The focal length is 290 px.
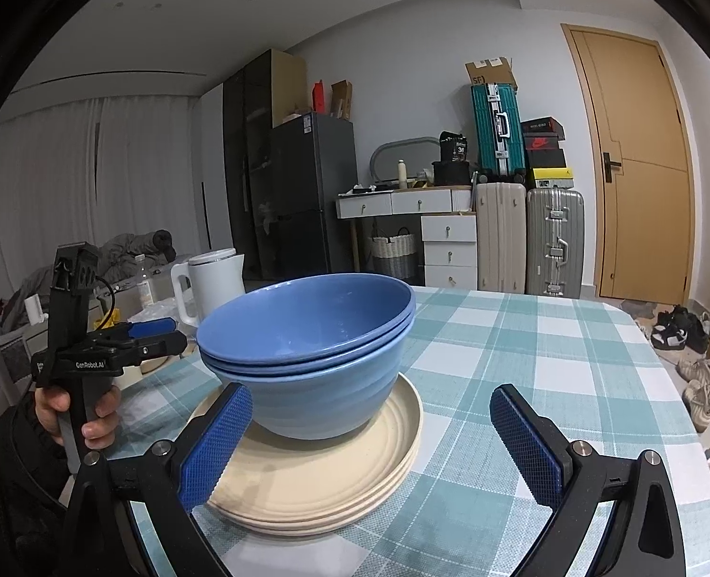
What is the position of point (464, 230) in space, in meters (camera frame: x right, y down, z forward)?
(0.713, -0.390, 1.787)

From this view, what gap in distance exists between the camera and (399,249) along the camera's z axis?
2109mm

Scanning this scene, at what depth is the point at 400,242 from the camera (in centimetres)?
209.9

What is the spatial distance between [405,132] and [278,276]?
73.44 inches

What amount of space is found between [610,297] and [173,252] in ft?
11.485

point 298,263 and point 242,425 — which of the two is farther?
point 298,263

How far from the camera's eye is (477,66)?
61.45 inches

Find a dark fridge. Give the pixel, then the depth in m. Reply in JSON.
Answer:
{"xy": [311, 191], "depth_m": 2.297}

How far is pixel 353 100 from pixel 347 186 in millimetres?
946

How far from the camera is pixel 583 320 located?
41.6 centimetres

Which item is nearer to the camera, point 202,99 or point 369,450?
point 369,450

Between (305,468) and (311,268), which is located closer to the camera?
(305,468)

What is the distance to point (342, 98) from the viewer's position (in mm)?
2402

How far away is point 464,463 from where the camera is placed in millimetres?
204

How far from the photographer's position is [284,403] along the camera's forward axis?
0.168 metres

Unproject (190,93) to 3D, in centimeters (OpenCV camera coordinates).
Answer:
(-224.5, -264.8, 276.7)

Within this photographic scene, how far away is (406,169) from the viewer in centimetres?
227.8

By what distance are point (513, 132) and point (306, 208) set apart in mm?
1712
